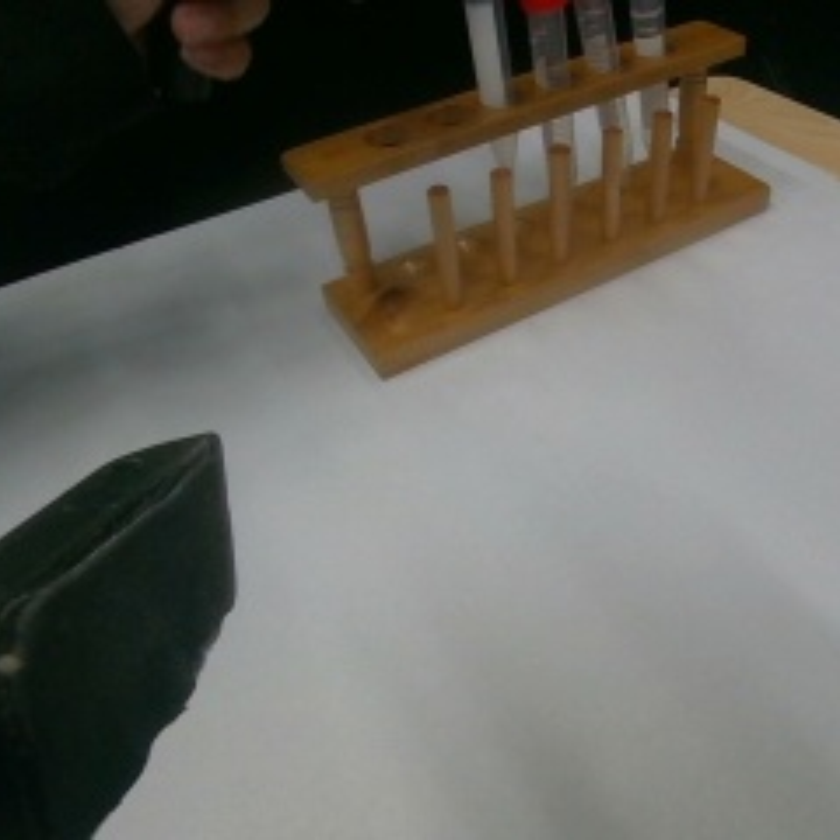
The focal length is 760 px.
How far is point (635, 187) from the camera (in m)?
0.41
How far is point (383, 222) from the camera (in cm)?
44.2
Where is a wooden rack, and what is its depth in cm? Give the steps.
Position in the image: (418, 302)
Endpoints: (343, 262), (711, 139)
Size in the image = sqrt((711 - 343)^2 + (262 - 139)^2) = 388 px
Physical size ≈ 19.9 cm
Depth = focal length * physical size / size in the image = 760 * 19.9 / 388 = 39.0 cm
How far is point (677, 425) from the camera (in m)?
0.32
